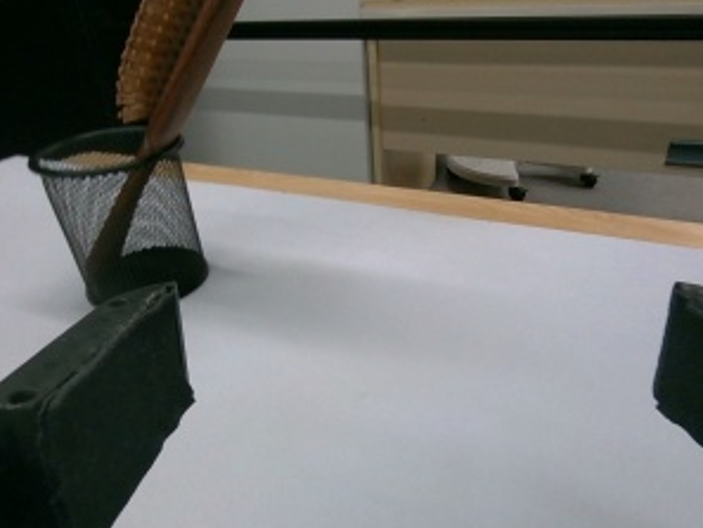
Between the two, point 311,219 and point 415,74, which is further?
point 415,74

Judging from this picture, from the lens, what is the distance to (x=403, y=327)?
30.5 centimetres

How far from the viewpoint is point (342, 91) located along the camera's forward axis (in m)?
1.53

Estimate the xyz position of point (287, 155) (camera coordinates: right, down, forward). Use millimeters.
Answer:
(-209, -359, 1711)

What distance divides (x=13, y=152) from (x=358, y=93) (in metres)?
0.99

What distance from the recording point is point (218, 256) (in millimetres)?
400

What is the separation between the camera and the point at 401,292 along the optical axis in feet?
1.11

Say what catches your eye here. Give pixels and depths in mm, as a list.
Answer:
- cup [124, 226]: 312 mm
- brush [171, 58]: 285 mm

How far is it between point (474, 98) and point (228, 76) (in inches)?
31.19

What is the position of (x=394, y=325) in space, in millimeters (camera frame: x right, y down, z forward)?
(26, 37, 307)

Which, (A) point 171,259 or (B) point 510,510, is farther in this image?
(A) point 171,259

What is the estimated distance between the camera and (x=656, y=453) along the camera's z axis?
0.697 feet

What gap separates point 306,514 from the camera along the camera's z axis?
0.20 meters

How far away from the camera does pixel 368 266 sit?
0.37 meters

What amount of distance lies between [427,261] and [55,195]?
0.789ft

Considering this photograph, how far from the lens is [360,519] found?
198mm

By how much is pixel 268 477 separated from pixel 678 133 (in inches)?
53.86
